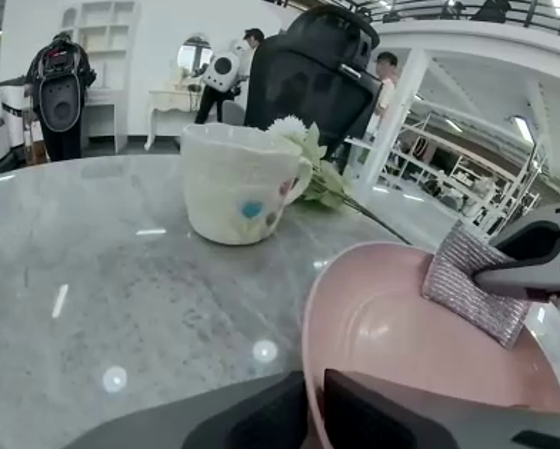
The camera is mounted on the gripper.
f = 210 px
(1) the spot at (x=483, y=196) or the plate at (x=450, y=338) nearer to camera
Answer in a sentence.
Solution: Between the spot at (x=483, y=196) and the plate at (x=450, y=338), the one closer to the camera is the plate at (x=450, y=338).
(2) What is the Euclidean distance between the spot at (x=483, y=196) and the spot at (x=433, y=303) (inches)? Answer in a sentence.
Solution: Measured point to point, the spot at (x=483, y=196) and the spot at (x=433, y=303) are 128.4 inches apart.
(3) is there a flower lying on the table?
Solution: Yes, a white flower with green leaves is lying on the table.
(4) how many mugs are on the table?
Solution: There is one mug on the table.
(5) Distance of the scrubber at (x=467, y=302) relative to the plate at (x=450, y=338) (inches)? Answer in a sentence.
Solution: Taking depth into account, the plate at (x=450, y=338) and the scrubber at (x=467, y=302) are 2.1 inches apart.
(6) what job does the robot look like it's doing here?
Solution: It seems to be wiping a pink dish with a silvery scrubbing pad.
